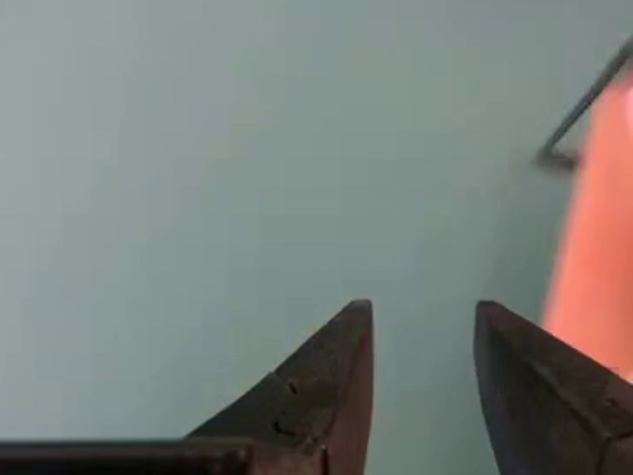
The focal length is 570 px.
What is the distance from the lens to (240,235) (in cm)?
43.6

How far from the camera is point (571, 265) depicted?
0.833ft

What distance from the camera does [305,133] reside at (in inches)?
17.29

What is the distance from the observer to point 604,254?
252 mm

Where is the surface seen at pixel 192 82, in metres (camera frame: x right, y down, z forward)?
(-0.098, -0.124, 0.460)

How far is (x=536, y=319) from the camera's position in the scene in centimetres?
39.2

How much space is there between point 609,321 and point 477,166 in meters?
0.19

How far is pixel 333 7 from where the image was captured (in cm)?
45.0

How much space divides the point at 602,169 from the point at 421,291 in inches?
7.00

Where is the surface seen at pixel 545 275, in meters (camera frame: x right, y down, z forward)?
(0.166, 0.028, 0.395)

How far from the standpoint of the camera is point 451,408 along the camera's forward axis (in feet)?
1.29

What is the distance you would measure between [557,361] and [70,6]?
52.0 cm

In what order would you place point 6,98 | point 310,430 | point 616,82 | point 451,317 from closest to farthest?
point 310,430, point 616,82, point 451,317, point 6,98

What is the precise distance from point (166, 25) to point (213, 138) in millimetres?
107

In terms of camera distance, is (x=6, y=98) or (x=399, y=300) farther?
(x=6, y=98)

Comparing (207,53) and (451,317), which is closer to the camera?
(451,317)

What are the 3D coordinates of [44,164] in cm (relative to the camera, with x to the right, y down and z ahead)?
(-21.5, -5.8, 47.0)

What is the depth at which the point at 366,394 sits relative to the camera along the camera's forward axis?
8.7 cm

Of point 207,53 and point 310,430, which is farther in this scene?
point 207,53

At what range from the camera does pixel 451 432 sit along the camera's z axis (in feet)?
1.28

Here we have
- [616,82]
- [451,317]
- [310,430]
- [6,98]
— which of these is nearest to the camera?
[310,430]

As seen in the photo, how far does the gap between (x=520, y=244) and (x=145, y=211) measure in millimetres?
287

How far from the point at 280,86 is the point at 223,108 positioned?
4.9 cm
